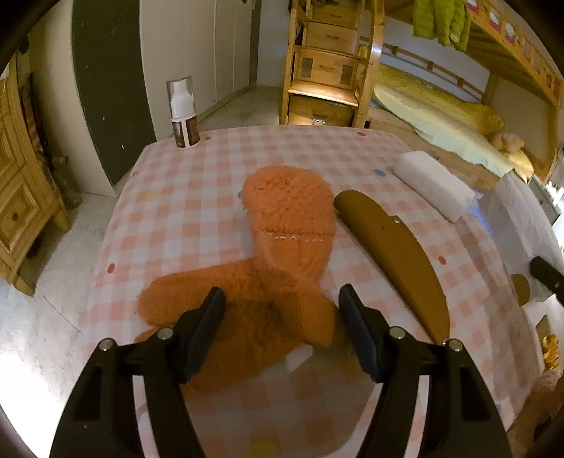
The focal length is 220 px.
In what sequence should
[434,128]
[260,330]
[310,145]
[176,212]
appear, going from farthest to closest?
[434,128], [310,145], [176,212], [260,330]

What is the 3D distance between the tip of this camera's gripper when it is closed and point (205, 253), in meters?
0.061

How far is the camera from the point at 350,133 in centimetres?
30.5

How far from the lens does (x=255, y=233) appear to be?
0.116 metres

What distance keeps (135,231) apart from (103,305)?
0.070m

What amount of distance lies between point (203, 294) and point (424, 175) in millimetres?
244

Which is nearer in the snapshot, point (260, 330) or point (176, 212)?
point (260, 330)

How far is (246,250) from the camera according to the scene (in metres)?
0.152

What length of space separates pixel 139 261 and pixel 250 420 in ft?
0.435

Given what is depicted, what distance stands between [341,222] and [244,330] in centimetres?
11.5

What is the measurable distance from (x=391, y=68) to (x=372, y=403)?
8.707 feet

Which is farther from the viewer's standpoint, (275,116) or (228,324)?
(275,116)

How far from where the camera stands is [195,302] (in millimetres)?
114

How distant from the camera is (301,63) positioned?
110.9 centimetres

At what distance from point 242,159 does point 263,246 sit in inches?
6.08

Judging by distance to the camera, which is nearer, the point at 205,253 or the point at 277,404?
the point at 277,404

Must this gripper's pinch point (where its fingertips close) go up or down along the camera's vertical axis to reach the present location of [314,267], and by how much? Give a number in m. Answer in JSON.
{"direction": "up", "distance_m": 0.018}

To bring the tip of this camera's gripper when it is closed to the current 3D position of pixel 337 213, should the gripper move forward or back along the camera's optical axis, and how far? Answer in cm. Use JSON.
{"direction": "forward", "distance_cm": 4.9}

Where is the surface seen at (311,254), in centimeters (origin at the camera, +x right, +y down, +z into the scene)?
(1.7, 0.9, 12.3)

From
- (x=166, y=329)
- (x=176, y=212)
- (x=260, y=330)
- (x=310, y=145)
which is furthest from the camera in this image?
(x=310, y=145)

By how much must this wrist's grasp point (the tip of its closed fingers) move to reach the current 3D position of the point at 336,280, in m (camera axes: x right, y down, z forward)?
(0.037, -0.007, 0.011)

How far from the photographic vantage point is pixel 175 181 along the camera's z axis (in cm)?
19.9

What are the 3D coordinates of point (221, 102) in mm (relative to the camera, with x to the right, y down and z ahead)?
(-499, -1136, 1517)

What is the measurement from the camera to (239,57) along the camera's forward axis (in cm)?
147.0

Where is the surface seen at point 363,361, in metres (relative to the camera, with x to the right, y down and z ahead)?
(0.033, 0.050, 0.073)

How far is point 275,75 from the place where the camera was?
2006mm

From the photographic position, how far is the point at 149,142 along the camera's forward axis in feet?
2.940
